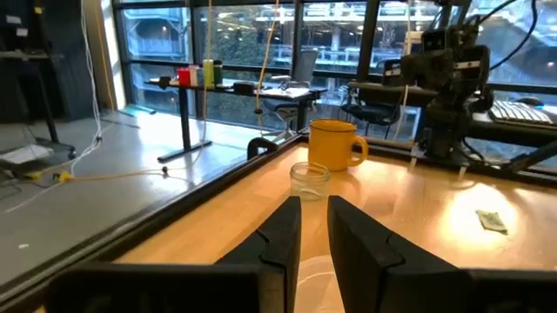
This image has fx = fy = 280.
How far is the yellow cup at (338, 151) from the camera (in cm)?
65.3
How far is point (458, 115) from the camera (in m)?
0.621
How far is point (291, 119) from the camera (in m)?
3.322
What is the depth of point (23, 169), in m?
2.534
